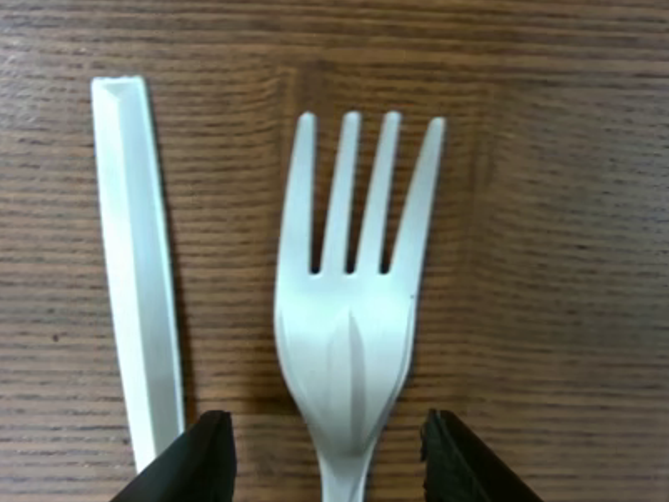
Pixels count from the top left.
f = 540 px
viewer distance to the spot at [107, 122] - 9.3 cm
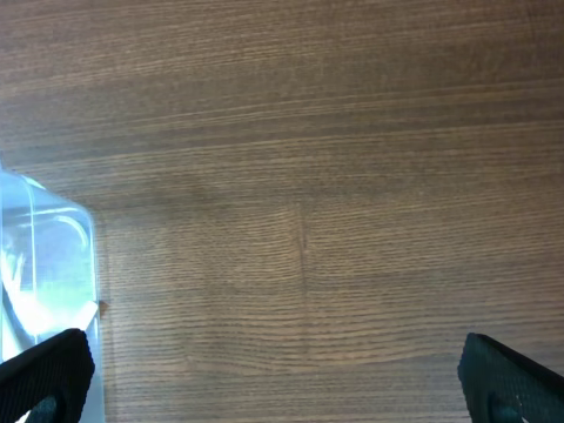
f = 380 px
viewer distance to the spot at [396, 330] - 22.8 cm
